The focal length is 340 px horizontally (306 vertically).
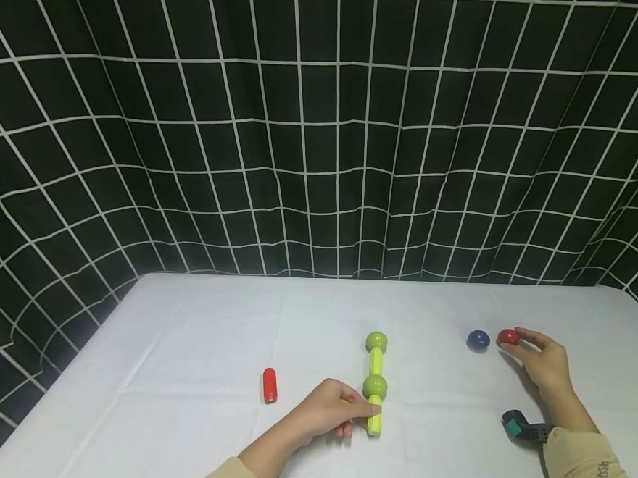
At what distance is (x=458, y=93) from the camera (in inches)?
18.89

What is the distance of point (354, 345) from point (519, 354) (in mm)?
255

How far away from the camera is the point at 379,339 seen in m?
0.536

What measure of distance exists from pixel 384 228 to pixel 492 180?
20.7cm

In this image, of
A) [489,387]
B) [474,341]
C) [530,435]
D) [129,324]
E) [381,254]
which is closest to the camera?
[530,435]

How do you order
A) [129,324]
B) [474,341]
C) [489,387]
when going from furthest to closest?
[129,324] > [474,341] > [489,387]

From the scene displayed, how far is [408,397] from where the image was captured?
0.478 metres

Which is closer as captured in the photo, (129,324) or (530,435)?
(530,435)

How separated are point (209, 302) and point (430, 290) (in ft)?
1.390

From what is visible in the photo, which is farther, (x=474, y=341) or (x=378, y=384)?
(x=474, y=341)

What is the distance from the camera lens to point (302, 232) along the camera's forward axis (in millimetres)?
674

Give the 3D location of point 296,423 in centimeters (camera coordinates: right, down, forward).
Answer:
(-2.6, 23.4, 39.1)

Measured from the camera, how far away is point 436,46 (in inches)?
17.38

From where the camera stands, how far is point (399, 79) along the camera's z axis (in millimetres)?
465

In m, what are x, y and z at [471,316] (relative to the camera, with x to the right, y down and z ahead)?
(0.282, 0.159, 0.610)

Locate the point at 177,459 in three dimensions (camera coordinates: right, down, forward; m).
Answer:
(-0.170, 0.297, 0.429)

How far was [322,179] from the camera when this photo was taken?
57.9 centimetres

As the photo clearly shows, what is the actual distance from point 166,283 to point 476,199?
60.4 cm

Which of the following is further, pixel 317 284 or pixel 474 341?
pixel 317 284

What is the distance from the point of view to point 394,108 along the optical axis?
0.491m

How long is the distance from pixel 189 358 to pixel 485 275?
0.582 metres

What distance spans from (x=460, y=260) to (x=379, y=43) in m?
0.448

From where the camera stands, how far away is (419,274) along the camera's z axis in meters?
0.711
